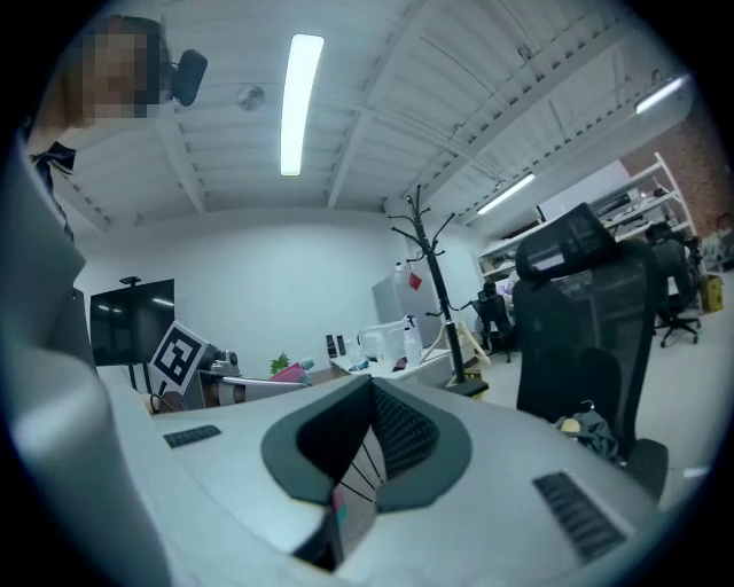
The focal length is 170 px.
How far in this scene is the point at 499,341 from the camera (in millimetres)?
2186

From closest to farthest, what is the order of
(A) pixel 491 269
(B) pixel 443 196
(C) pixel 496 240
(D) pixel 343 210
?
(D) pixel 343 210
(B) pixel 443 196
(A) pixel 491 269
(C) pixel 496 240

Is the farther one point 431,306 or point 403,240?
point 403,240

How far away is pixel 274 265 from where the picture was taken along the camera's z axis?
5.827 ft

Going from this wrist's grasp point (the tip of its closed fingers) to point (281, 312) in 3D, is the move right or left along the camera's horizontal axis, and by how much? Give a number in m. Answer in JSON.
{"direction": "left", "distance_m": 0.892}

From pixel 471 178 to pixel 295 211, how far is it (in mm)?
2680

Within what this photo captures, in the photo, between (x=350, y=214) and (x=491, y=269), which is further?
(x=491, y=269)

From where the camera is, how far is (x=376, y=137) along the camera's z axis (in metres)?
1.453

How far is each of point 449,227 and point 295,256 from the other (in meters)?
2.906

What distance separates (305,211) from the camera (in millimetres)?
2076

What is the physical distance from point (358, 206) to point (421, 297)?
5.309 ft

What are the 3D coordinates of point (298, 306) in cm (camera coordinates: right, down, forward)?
(-73.9, 15.5, 177.2)

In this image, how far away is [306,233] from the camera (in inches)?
78.98

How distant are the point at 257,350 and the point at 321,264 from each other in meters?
1.162

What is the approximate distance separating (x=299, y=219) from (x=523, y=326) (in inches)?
91.52

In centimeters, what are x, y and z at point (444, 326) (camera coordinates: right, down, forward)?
(40.4, 18.1, 86.8)

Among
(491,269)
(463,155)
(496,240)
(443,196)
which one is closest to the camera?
(463,155)

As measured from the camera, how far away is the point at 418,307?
1.707 metres

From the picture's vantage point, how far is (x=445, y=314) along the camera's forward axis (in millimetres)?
825

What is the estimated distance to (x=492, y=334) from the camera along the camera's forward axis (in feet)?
7.411

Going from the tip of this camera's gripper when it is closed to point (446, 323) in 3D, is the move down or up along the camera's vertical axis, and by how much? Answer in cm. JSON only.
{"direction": "down", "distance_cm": 10.6}

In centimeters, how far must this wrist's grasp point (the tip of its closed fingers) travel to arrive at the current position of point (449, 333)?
82.5

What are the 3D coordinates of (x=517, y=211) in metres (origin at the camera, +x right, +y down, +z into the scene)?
(3.152, -1.702, 2.794)

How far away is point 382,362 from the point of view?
972 mm

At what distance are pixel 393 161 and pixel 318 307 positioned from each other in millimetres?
1965

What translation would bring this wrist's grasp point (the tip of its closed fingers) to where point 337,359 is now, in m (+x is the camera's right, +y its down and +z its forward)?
(-0.289, 0.602, 1.507)
